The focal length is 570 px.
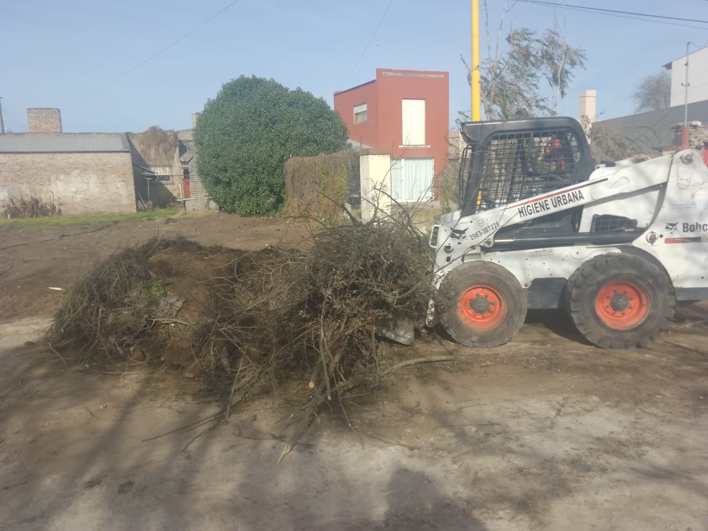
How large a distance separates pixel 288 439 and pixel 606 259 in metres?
3.83

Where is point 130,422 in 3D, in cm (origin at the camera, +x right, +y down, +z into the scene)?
(-191, 134, 484)

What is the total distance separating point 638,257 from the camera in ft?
19.8

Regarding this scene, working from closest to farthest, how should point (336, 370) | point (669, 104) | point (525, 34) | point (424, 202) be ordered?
point (336, 370) → point (424, 202) → point (525, 34) → point (669, 104)

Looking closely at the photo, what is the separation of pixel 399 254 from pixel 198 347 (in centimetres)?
226

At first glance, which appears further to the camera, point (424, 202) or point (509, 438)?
point (424, 202)

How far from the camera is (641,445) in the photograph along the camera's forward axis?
4176 mm

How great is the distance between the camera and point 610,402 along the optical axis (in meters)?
4.92

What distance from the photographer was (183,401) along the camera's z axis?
17.2ft

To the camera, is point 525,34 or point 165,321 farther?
point 525,34

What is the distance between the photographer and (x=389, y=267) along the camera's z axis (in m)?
5.66

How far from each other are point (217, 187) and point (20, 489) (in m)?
18.9

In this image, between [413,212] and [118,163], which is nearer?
[413,212]

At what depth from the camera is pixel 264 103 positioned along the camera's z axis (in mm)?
21000

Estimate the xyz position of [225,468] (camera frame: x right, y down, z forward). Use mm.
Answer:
(-911, 1443, 4031)

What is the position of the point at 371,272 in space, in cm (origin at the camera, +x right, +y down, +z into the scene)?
(17, 7, 548)

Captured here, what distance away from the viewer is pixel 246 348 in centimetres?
556

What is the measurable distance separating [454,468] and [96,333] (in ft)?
14.4

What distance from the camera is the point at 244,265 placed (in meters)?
6.61

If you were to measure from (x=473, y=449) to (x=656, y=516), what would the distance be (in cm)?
125

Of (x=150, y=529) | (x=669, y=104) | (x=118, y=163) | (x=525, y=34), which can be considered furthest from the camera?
(x=669, y=104)

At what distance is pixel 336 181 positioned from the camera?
49.5 ft

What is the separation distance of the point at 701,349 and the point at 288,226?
5.02 meters
